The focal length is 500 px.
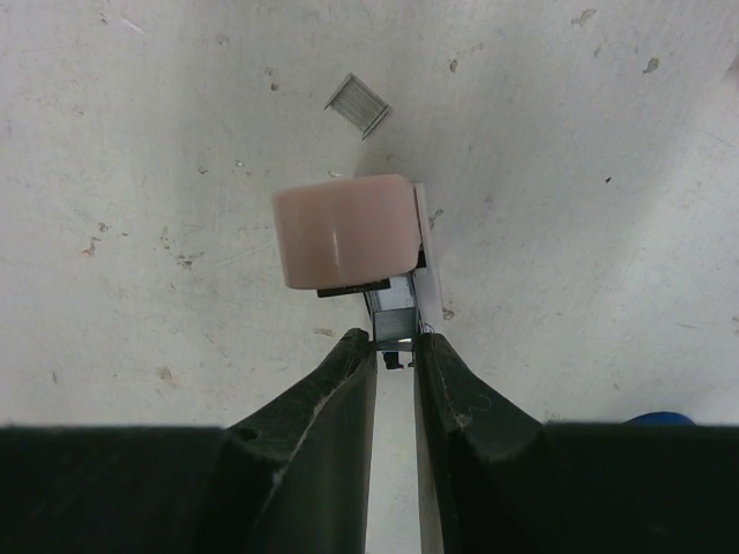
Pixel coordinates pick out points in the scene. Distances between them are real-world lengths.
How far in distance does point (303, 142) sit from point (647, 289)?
4.75 inches

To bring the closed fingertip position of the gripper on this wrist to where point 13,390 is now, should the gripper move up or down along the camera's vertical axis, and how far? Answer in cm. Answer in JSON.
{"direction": "down", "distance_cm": 2.6}

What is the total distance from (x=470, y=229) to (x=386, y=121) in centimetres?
4.2

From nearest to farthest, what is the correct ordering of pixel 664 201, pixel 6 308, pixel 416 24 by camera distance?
1. pixel 416 24
2. pixel 664 201
3. pixel 6 308

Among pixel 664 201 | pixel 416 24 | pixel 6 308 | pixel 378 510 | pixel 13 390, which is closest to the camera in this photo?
pixel 416 24

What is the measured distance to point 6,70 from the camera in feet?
0.434

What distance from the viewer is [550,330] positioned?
0.174m

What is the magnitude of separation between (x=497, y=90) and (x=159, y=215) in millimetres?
104

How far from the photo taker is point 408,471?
226 mm

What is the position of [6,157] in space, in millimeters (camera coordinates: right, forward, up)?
(-101, 146, 33)

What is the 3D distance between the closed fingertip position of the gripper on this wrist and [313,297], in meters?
0.035

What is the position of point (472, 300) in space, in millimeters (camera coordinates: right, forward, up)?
(35, 168, -8)

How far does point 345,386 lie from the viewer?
95 mm

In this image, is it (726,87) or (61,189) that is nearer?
(726,87)

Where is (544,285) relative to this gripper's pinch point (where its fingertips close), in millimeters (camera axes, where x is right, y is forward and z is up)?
(51, 14, 15)

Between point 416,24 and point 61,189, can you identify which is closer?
point 416,24

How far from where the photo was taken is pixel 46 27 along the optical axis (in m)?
0.125

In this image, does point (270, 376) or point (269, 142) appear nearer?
point (269, 142)

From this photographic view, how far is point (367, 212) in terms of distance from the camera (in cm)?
7.5

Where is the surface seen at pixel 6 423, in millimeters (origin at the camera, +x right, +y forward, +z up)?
(-149, 215, -60)

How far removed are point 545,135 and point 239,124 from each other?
8.3 centimetres

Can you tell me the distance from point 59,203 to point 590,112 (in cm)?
15.4

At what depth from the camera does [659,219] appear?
0.147 meters

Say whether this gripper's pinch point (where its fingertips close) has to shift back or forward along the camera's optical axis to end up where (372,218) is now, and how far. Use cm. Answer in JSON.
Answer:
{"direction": "back", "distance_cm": 7.4}

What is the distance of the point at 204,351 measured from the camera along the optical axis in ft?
0.613

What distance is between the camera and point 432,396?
8.9 centimetres

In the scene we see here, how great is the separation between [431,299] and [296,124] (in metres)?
0.070
